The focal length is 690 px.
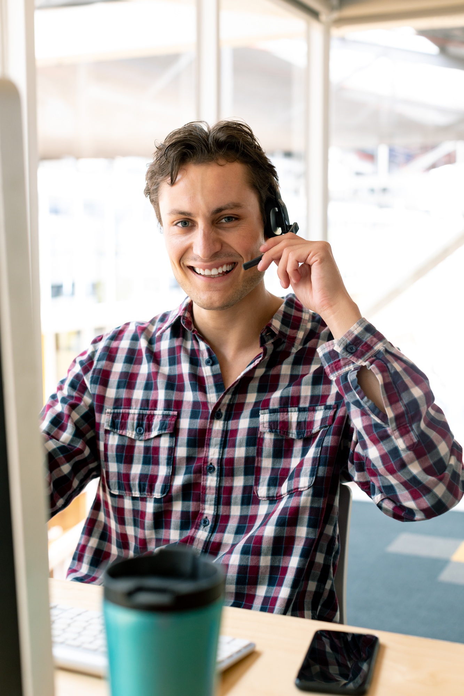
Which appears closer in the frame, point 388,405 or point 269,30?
point 388,405

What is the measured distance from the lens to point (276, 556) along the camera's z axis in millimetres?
1181

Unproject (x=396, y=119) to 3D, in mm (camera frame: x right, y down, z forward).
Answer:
(829, -1146, 3469)

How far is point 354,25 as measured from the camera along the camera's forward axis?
333 cm

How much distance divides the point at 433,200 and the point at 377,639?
2.95m

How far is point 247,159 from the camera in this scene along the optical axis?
4.66 feet

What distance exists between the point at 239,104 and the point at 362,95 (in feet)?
2.97

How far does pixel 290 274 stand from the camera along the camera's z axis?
128 cm

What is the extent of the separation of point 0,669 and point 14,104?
0.37 meters

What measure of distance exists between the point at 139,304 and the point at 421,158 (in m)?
1.78

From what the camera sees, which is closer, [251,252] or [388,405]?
[388,405]

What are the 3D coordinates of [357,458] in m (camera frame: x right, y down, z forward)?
(0.22, 0.19, 1.22)

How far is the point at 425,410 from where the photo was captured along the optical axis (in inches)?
44.0

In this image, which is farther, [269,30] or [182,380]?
[269,30]

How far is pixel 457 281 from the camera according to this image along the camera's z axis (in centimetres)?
338

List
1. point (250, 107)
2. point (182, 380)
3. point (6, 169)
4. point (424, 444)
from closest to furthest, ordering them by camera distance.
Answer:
point (6, 169) → point (424, 444) → point (182, 380) → point (250, 107)

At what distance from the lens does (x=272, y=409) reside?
4.19ft

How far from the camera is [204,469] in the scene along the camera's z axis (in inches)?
50.0

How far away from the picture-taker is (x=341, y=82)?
345 centimetres

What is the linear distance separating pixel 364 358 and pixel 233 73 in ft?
6.59

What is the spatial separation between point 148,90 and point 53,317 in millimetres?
941

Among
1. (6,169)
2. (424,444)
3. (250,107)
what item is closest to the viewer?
(6,169)

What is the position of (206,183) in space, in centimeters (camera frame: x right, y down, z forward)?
(-5, -32, 136)
